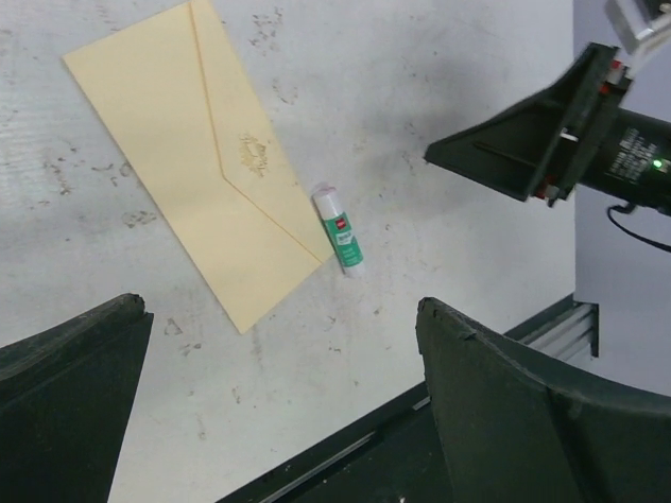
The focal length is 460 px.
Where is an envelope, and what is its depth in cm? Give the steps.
Pixel: (161, 79)
Opposite edges: (133, 25), (291, 288)
Size in pixels = sqrt((291 - 133)^2 + (288 - 25)^2) = 307 px
Real size ≈ 21.8 cm
Depth = focal length * real size / size in pixels = 460 * 21.8 / 307 = 32.7 cm
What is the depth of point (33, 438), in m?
0.086
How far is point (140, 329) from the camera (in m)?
0.141
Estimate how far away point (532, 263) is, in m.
0.620
